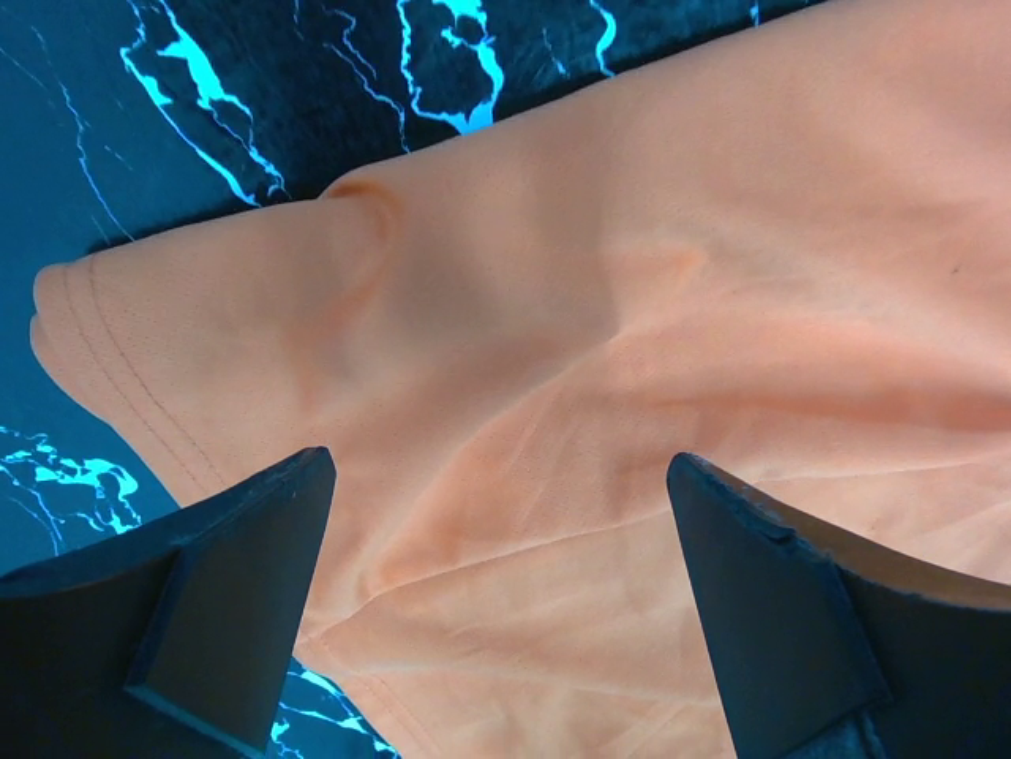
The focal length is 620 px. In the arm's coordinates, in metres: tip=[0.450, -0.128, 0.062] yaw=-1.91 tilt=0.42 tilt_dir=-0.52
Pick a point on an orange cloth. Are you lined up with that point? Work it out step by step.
Orange cloth: at (732, 253)
Going straight down, the gripper lands at: (489, 380)
Gap right in the picture ≈ 0.070 m
Gap up in the picture ≈ 0.040 m
Picture right, in the arm's axes = (cos(yaw), sin(yaw)) = (cos(-1.91), sin(-1.91)) = (-0.333, -0.943)
Picture up, in the arm's axes = (-sin(yaw), cos(yaw)) = (0.943, -0.333)
Move = gap right × picture right + gap up × picture up = 0.070 × (-0.333, -0.943) + 0.040 × (0.943, -0.333) = (0.014, -0.079) m
New position = tip + move = (0.450, -0.128) + (0.014, -0.079) = (0.464, -0.207) m
Length of the move = √(0.014² + (-0.079)²) = 0.080 m
Lined up (within 0.02 m)? 0.080 ≥ 0.02, so no
